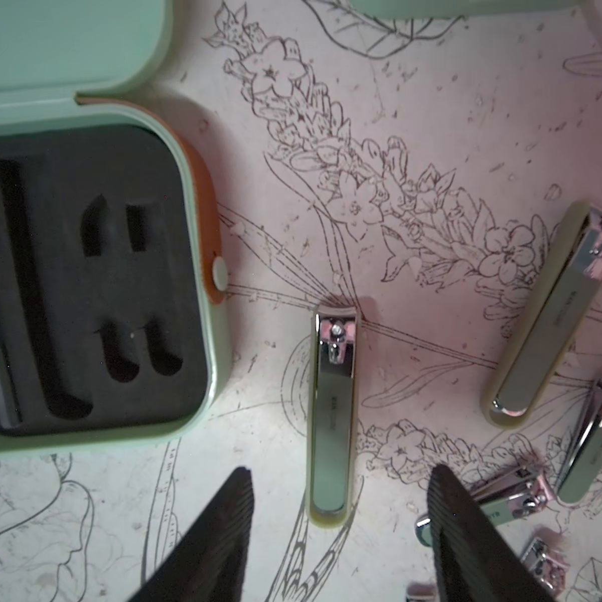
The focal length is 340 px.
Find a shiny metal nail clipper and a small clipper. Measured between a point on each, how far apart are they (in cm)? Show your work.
Shiny metal nail clipper: at (330, 437), depth ≈ 13.3 cm
Small clipper: at (587, 243), depth ≈ 11.8 cm
Difference across the image ≈ 11.4 cm
Depth difference = 13.3 - 11.8 = 1.5 cm
Total distance = √(difference across the image² + depth difference²) = √(11.4² + 1.5²) = 11.5 cm
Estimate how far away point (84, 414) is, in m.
0.128
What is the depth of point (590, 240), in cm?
11.7
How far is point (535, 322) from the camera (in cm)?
12.6
